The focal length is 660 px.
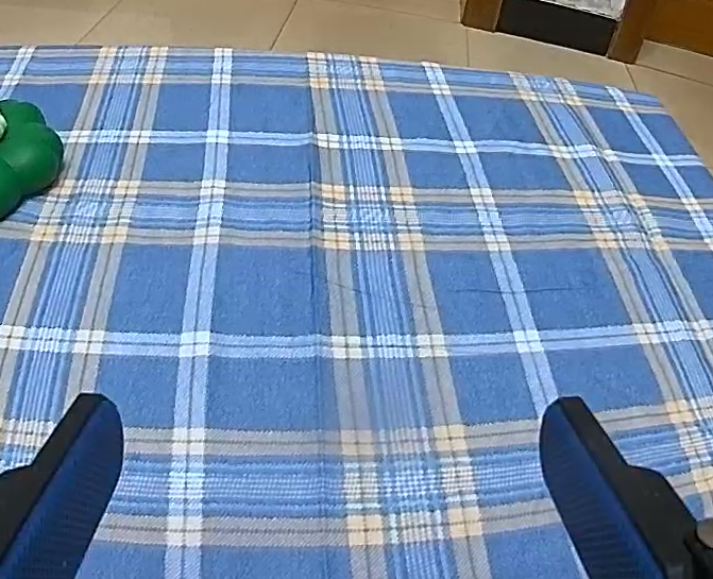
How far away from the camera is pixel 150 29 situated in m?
1.562

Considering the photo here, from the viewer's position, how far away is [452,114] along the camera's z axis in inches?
16.76

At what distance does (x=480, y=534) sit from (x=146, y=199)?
0.237 m

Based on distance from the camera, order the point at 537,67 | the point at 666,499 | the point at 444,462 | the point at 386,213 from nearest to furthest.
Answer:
the point at 666,499 → the point at 444,462 → the point at 386,213 → the point at 537,67

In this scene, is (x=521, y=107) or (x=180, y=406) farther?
(x=521, y=107)

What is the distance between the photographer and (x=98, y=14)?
1598 mm

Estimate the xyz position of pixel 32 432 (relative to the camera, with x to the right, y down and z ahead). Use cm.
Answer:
(-13.1, 6.1, 23.9)

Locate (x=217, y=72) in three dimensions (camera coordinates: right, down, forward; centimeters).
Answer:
(-9.6, -14.9, 42.7)

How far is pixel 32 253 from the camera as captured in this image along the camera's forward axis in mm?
300

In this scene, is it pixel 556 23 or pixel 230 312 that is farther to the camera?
pixel 556 23

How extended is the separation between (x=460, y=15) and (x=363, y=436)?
1.808 metres

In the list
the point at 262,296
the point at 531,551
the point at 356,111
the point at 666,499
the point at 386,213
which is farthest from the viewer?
the point at 356,111

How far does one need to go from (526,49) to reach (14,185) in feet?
5.497

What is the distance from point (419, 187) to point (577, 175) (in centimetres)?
11.0

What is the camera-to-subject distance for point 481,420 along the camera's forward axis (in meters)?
0.272

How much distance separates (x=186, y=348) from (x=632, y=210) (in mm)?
275

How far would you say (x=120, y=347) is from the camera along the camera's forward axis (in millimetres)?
273

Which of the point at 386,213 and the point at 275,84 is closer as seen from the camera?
the point at 386,213

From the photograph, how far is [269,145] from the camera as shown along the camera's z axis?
0.379 meters

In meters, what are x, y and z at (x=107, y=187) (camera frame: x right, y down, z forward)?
(-0.138, -0.055, 0.340)

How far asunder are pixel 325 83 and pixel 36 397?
0.286m

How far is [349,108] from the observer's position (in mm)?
416

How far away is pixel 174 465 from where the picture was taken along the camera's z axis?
24.1 cm
